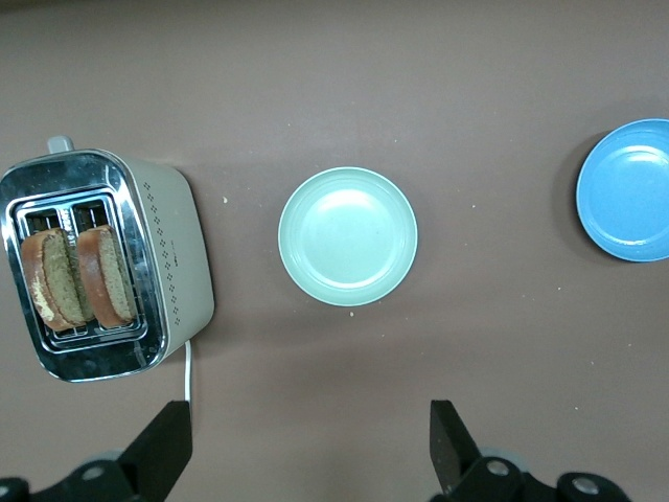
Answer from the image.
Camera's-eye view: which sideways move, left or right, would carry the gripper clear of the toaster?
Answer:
Right
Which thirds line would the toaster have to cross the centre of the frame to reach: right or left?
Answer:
Right
